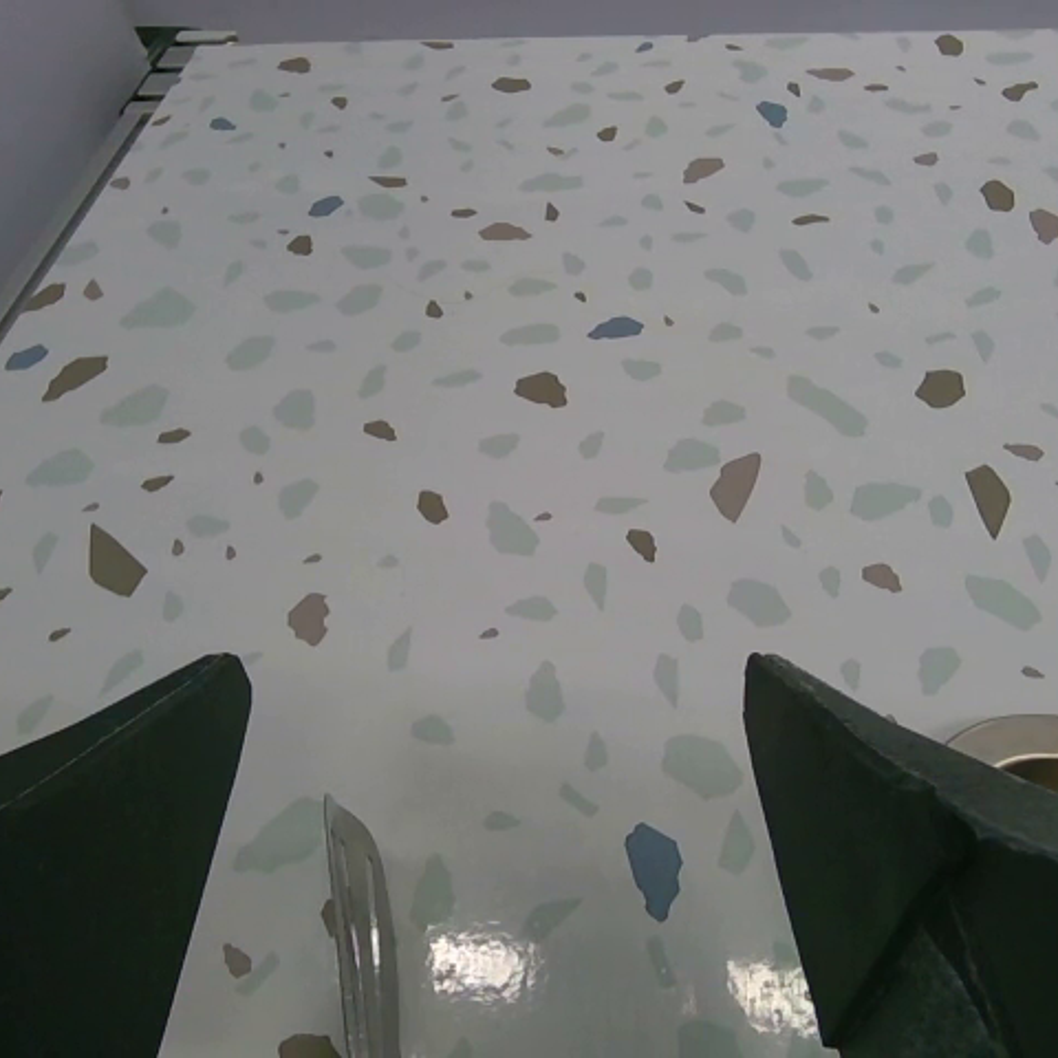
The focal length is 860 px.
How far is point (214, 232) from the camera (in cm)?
35.5
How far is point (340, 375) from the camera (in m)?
0.30
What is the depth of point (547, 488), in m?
0.27
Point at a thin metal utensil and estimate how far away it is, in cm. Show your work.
Pixel: (358, 869)
Opposite edges: (337, 929), (391, 924)
Size in pixels = √((391 - 337)² + (929 - 924)²) = 54 px
Physical size ≈ 1.3 cm
Depth = focal length × physical size / size in pixels = 860 × 1.3 / 54 = 20.7 cm
